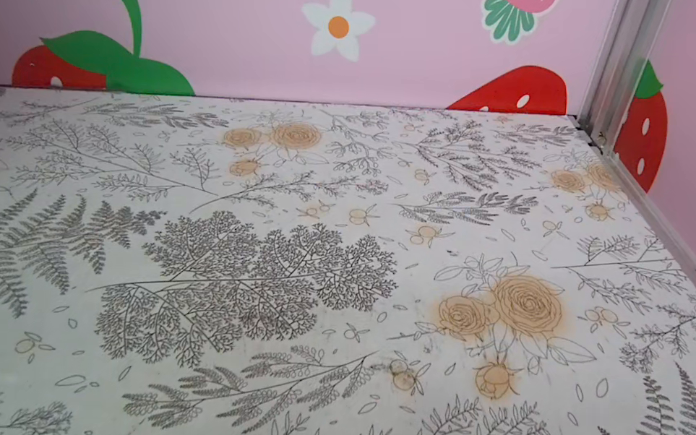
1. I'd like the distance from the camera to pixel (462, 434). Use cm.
Approximately 21.5 centimetres
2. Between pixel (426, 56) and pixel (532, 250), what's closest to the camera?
Pixel (532, 250)
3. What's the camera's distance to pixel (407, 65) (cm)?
Approximately 46.3 centimetres
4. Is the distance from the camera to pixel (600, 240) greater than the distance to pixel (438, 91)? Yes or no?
No
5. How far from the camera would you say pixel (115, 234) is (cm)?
Approximately 30.6 centimetres
